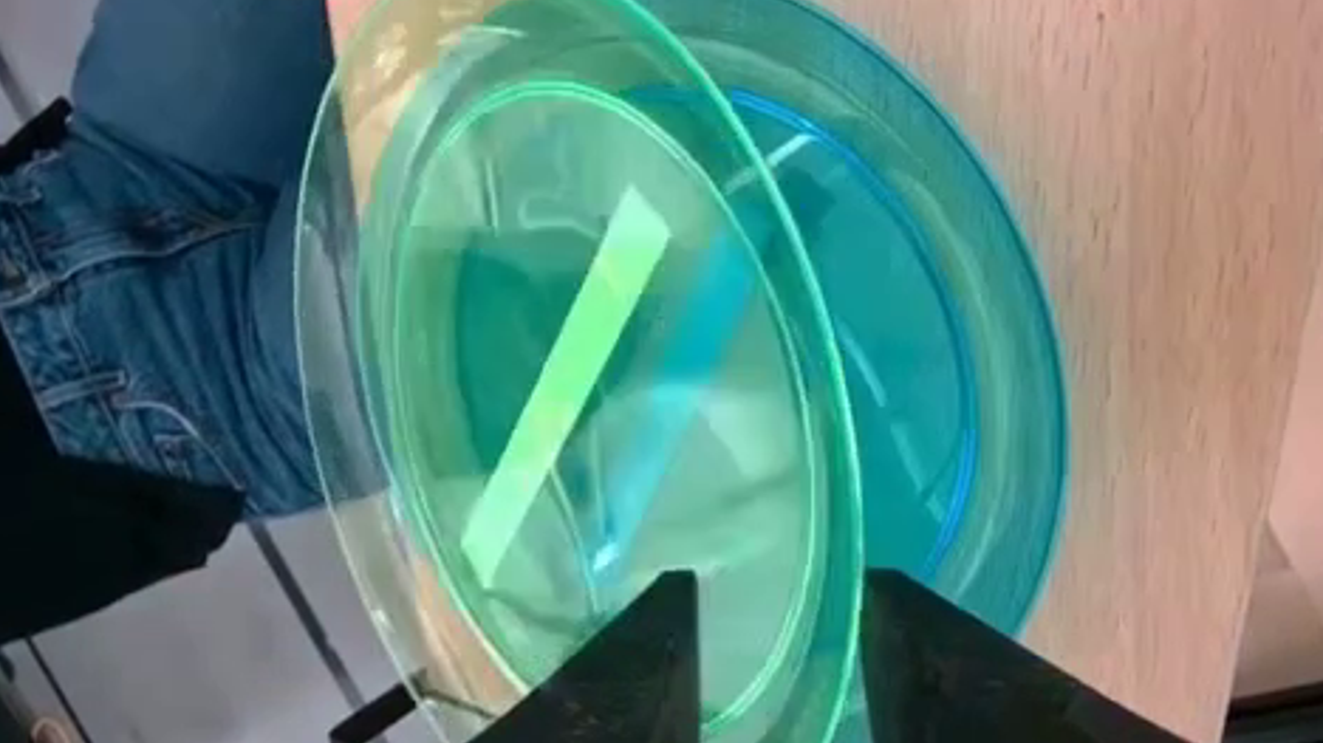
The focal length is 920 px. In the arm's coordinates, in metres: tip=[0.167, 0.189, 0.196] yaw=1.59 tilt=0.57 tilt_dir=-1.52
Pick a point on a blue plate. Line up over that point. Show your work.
Blue plate: pixel (951, 413)
Spot straight below the gripper: (943, 456)
Offset right in the picture ≈ -0.001 m
Offset up in the picture ≈ 0.006 m
Picture right, in the arm's axes = (cos(yaw), sin(yaw)) = (cos(1.59), sin(1.59)) = (-0.019, 1.000)
Picture up, in the arm's axes = (-sin(yaw), cos(yaw)) = (-1.000, -0.019)
Move = offset right · picture right + offset up · picture up = -0.001 · (-0.019, 1.000) + 0.006 · (-1.000, -0.019) = (-0.006, -0.001) m
Target = tip + move = (0.167, 0.189) + (-0.006, -0.001) = (0.161, 0.188) m
Length of the move = √((-0.006)² + (-0.001)²) = 0.006 m
Lined up before moving (within 0.02 m)? 0.006 < 0.02, so yes
